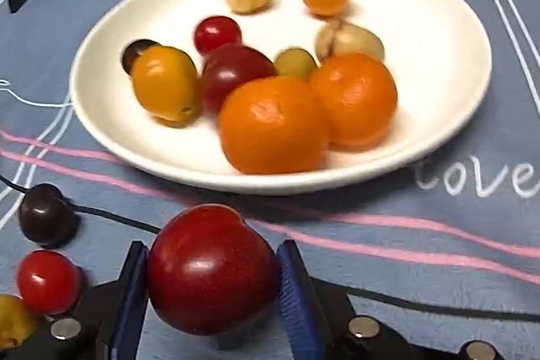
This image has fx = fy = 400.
### Estimate the large dark red plum's real width, not how big it looks in the image. Give it in centimeters.
3.7

### How much is the distance from the red tomato located at x=47, y=281 to the small yellow fruit located at x=7, y=320 (centimeters)?
2.5

### From where this photo was taken, how far away is the red tomato (centimeters)?
15.0

### How long would a straight line from the dark fruit located at x=46, y=215 to the white plate located at x=443, y=32 be (centimeters)?
25.1

